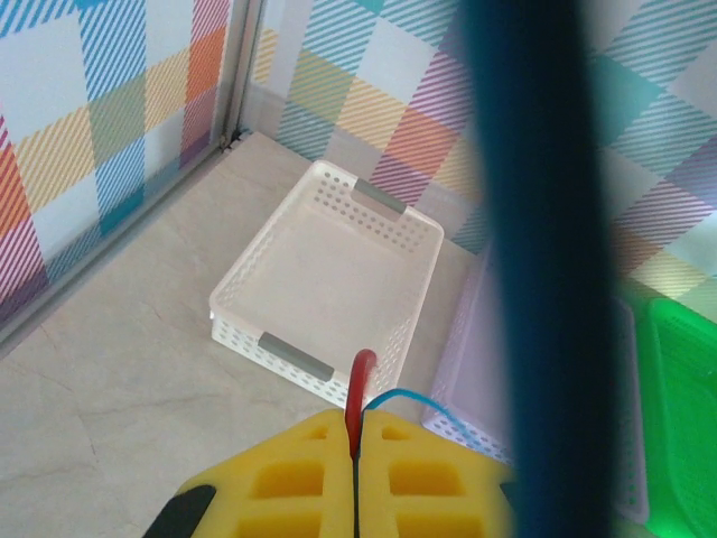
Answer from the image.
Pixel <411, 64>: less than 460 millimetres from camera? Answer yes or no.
no
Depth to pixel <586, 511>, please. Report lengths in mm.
495 millimetres
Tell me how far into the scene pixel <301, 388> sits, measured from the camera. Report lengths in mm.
500 millimetres
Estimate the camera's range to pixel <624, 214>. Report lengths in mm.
638 millimetres
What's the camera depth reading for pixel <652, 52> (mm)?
498 millimetres
